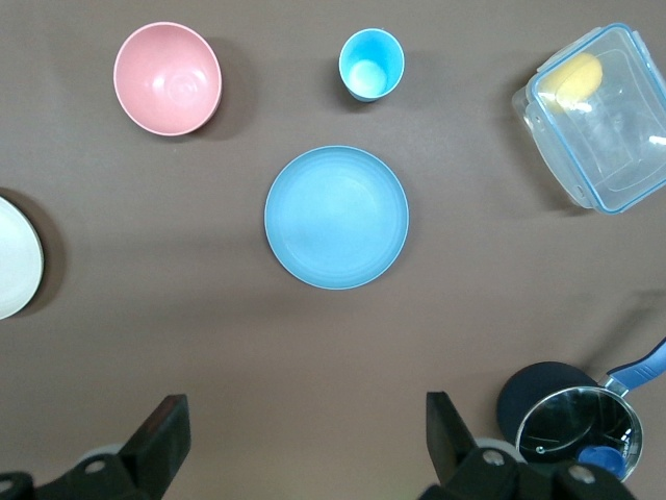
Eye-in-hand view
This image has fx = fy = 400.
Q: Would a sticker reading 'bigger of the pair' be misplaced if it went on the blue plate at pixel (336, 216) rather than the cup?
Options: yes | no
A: no
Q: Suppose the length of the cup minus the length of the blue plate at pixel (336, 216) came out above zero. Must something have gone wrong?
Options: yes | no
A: yes
